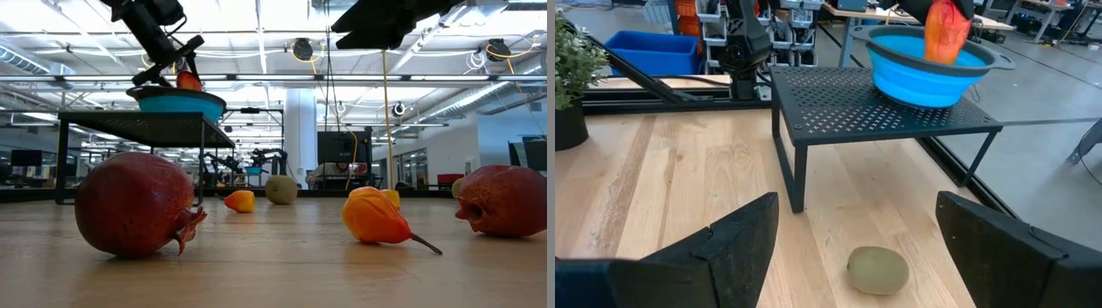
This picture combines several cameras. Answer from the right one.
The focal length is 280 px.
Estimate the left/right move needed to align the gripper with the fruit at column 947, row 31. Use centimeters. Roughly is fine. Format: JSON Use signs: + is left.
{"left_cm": -15}

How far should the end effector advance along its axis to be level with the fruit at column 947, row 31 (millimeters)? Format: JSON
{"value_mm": 313}

